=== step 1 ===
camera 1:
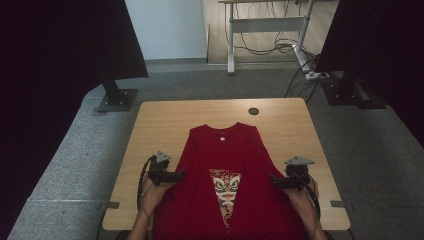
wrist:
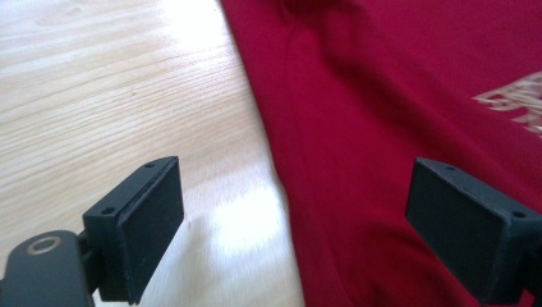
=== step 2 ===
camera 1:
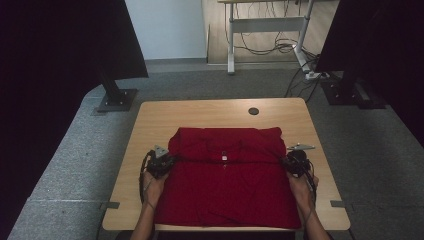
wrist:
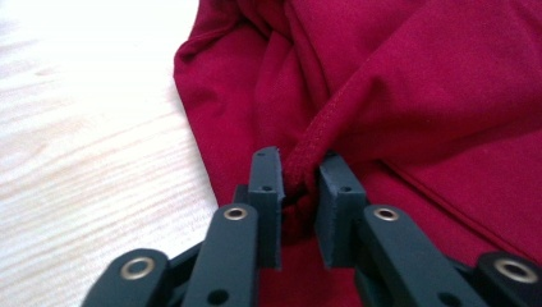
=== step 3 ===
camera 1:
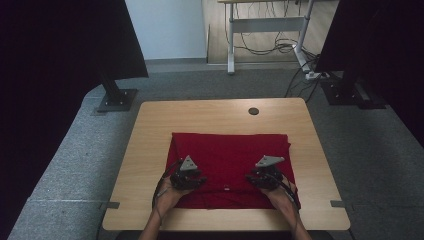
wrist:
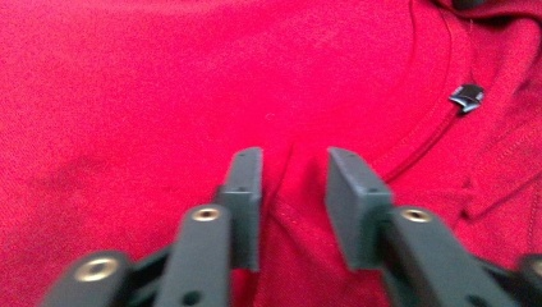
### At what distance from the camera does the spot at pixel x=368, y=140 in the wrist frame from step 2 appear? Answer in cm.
Somewhere near 10.6 cm.

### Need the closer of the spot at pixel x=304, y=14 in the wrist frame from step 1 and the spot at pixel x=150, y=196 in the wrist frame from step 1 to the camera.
Pretty sure it's the spot at pixel x=150, y=196 in the wrist frame from step 1.

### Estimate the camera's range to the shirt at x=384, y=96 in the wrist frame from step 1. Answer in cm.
The depth is 15.1 cm.

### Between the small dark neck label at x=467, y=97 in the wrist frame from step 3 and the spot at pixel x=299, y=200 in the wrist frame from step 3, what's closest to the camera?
The closer one is the spot at pixel x=299, y=200 in the wrist frame from step 3.

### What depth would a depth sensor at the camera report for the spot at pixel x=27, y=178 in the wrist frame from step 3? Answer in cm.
It's about 10.3 cm away.

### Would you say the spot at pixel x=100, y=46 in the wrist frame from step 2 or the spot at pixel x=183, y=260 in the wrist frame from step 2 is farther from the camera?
It would be the spot at pixel x=100, y=46 in the wrist frame from step 2.

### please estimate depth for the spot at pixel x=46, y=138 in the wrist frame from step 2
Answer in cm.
Roughly 13.9 cm from the viewpoint.

